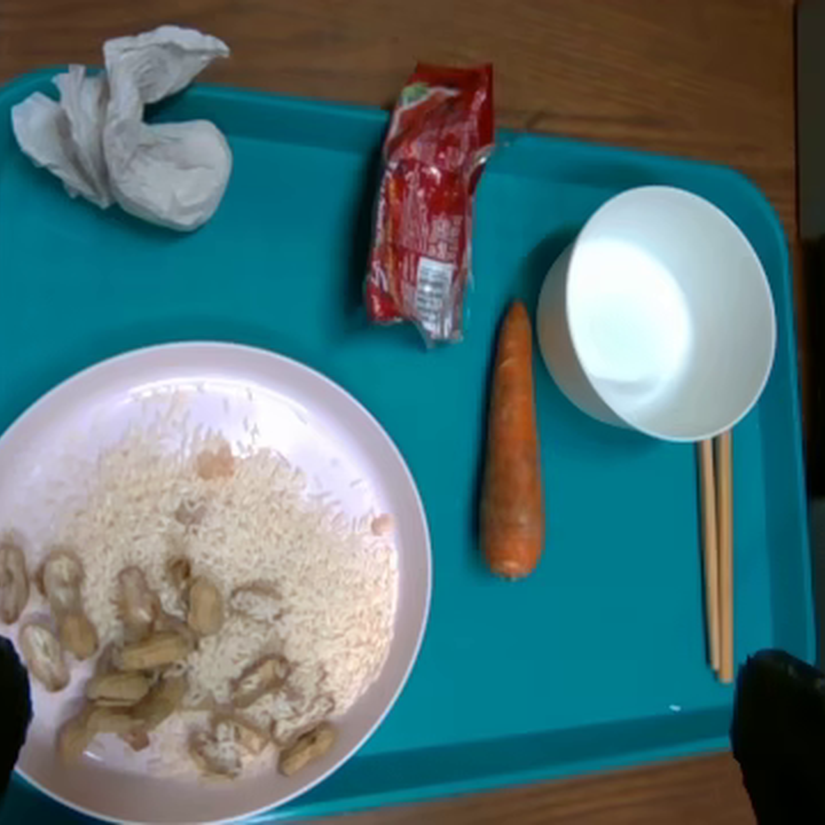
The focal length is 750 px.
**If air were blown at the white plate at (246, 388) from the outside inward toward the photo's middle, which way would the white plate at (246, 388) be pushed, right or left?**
Right

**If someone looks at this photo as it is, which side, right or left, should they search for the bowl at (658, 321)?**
Right

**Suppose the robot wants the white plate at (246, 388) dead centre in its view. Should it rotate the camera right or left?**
Left

